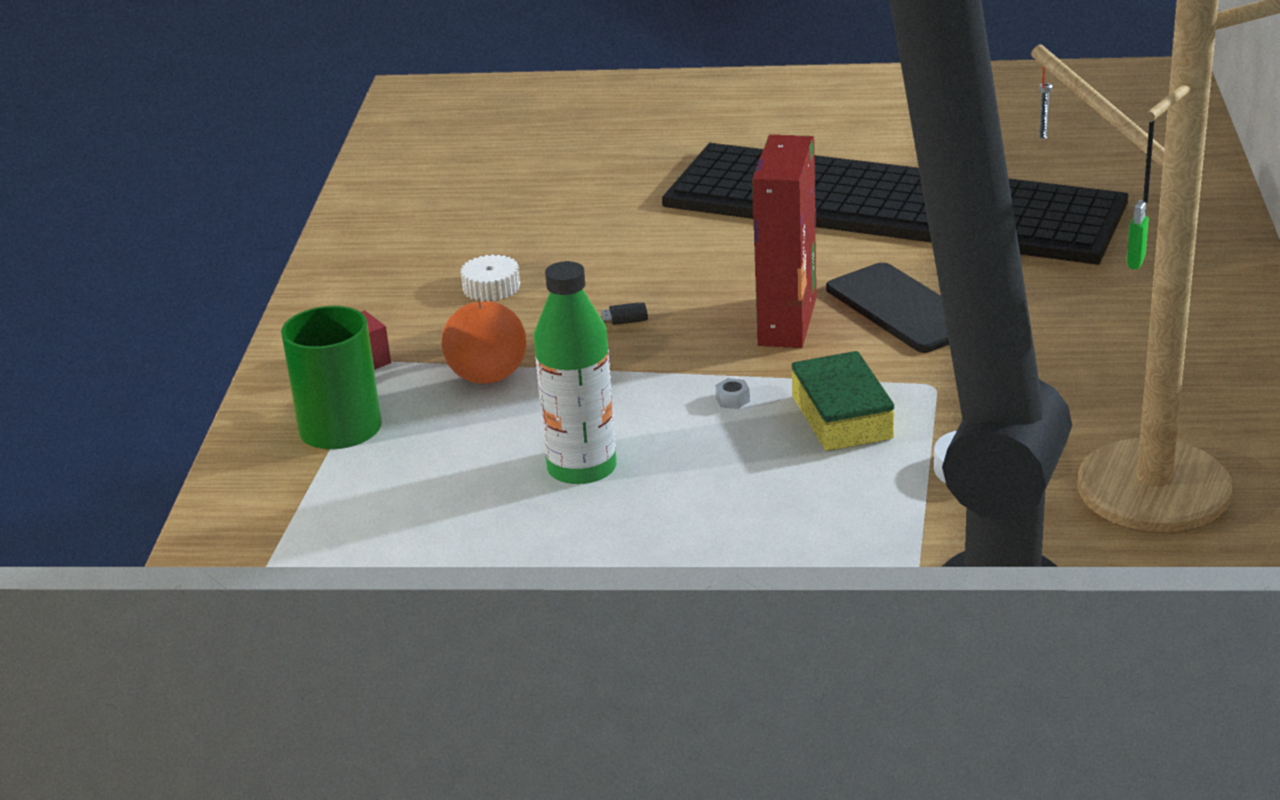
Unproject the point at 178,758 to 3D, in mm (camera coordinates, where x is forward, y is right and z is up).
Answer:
(1173, -264, -205)

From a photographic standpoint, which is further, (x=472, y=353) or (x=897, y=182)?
(x=897, y=182)

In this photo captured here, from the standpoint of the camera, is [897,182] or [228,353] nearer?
[897,182]

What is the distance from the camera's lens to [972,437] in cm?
133.9

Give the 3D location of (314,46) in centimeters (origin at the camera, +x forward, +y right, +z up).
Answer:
(441.5, -70.2, 76.2)

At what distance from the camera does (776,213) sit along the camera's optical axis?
1.723 meters

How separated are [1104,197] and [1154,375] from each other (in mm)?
490

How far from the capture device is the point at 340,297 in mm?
1917

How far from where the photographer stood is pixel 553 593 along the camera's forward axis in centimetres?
108.8

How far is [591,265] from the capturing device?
1942mm

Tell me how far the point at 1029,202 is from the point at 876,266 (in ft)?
0.614

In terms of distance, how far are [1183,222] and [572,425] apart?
1.593 ft

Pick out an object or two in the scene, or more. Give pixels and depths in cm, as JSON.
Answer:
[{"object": "plug", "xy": [625, 313], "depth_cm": 183.8}, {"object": "box", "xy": [785, 240], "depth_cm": 173.5}]

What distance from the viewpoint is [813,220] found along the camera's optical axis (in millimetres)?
1807

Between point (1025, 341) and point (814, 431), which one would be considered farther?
point (814, 431)

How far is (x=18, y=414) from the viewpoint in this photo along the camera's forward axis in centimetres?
318.4

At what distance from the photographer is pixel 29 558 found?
9.362 feet

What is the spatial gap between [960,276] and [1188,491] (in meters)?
0.363
